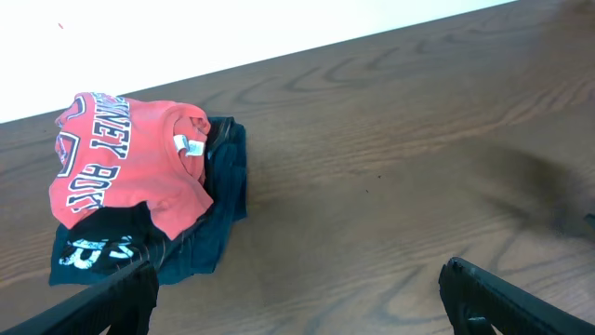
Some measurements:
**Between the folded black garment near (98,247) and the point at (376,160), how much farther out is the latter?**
about 15.2 centimetres

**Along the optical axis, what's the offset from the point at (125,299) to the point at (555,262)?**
about 38.7 centimetres

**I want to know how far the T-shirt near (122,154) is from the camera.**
about 40.6 centimetres

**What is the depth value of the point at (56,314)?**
about 6.1 centimetres

